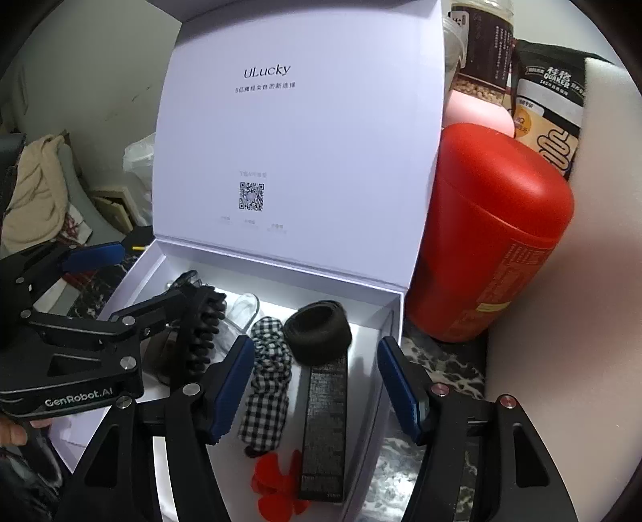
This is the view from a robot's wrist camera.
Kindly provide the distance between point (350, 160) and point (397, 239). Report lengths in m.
0.054 meters
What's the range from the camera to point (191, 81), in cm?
13.4 centimeters
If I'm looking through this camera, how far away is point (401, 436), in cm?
14.4 centimeters
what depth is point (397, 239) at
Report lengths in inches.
5.6 inches
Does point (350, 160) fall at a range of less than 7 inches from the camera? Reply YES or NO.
YES
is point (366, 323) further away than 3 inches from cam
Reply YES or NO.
YES
